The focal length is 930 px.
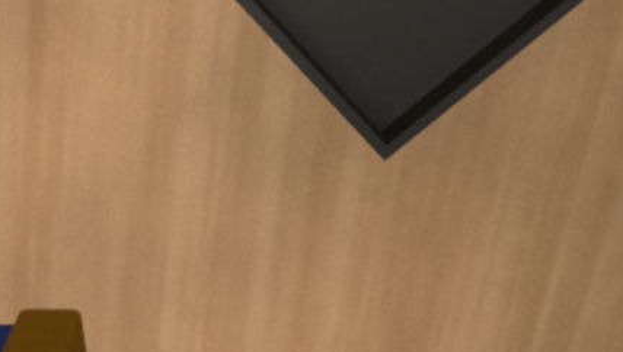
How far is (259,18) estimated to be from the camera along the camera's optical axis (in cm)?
21.4

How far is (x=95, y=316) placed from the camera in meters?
0.258

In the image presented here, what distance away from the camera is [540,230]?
257mm

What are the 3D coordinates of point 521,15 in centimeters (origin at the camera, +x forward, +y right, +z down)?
(22.9, 5.2, -4.0)

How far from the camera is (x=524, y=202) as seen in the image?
0.253 meters

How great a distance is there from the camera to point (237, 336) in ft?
0.868

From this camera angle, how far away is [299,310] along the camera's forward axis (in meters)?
0.262

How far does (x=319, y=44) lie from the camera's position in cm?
22.8

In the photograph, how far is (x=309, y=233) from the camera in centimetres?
25.3

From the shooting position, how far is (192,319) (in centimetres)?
26.1
